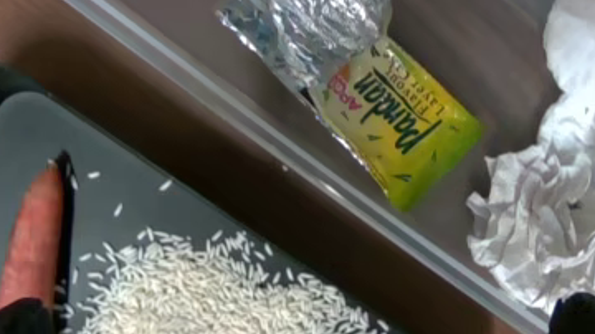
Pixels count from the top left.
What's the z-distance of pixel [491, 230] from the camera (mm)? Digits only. 237
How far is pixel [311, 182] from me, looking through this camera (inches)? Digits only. 10.1
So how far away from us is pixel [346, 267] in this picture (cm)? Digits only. 26.2
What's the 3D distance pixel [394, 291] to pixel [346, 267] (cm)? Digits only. 2.7
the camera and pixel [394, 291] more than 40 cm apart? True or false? False
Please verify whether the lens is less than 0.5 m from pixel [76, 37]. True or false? True
